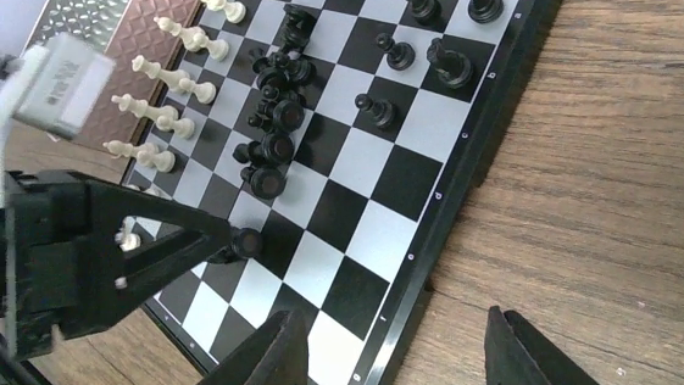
Prompt: how far left or right do the fingers have to go to be in line with the small checkered board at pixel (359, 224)
Measure in inches. Reply in plain English.
Response: Measured sideways from the fingers, the position of the small checkered board is 0.7 inches to the left.

Prompt: How far forward along the gripper's pointing direction does the black pawn at pixel (399, 51) sit relative to the gripper's fingertips? Measure in inches. Reply in plain English.
Response: The axial distance from the jaws to the black pawn at pixel (399, 51) is 7.1 inches.

Prompt: Checking: how far is the small checkered board from my camera right now? Measure in inches. Reply in plain English.
Response: Measured from the camera, the small checkered board is 9.8 inches away.

Prompt: What translation, sideways and vertical only, points the jaws at the black pawn at pixel (399, 51)? Measure in inches. Reply in plain English.
Response: Lining the jaws up with the black pawn at pixel (399, 51) requires a translation of 0.1 inches to the right and 0.8 inches up.

